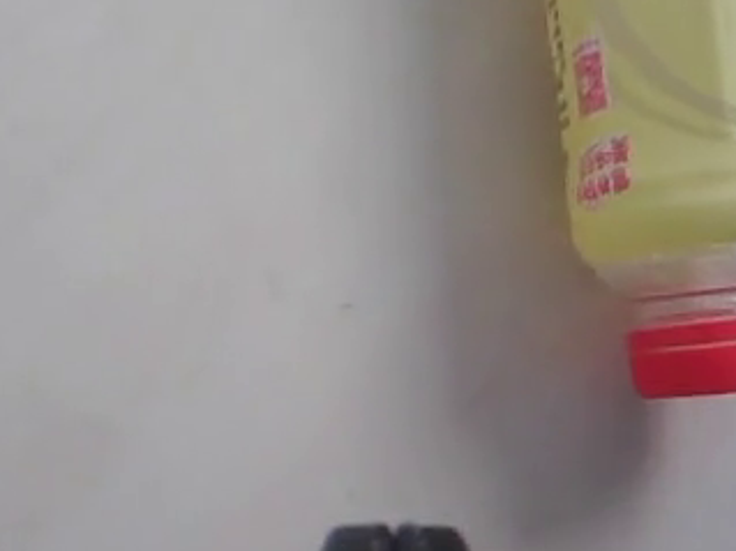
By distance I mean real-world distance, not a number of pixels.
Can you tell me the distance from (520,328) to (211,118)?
10.2 centimetres

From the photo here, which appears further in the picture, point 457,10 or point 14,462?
point 457,10

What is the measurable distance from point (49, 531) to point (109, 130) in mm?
105

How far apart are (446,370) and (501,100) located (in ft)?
0.26

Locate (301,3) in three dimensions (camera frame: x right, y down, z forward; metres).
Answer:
(-0.018, -0.075, 0.315)

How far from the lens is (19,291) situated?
0.29 meters

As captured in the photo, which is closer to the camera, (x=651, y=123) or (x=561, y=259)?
(x=651, y=123)

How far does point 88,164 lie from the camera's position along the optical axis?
0.30m

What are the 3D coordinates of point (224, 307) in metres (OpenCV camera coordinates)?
(-0.038, 0.009, 0.302)

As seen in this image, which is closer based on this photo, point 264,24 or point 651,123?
point 651,123

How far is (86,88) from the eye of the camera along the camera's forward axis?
302 mm

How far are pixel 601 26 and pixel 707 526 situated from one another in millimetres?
144

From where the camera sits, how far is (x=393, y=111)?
12.44 inches

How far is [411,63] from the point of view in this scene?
0.32 m

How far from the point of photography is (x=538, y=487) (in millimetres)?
312

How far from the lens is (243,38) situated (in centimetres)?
31.1

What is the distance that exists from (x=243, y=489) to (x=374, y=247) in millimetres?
74

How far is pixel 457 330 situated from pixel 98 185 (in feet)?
0.34

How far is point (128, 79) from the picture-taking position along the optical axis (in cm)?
30.4

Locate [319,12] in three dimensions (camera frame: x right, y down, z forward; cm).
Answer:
(-1.3, -7.2, 31.5)

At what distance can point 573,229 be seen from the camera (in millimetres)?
291
